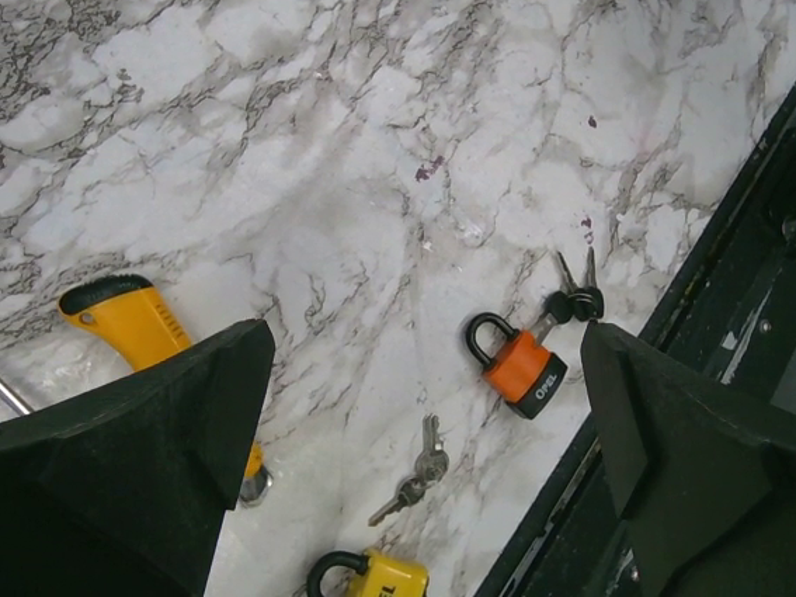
**Determine the physical width of the orange padlock. Reply in plain English.**
Around 4.3 centimetres across.

**From the image, estimate how long the orange padlock really is. Reply in plain English.**
7.3 centimetres.

**Range to the key @ (410, 492)? Reply in plain English.**
Estimated at 34.0 centimetres.

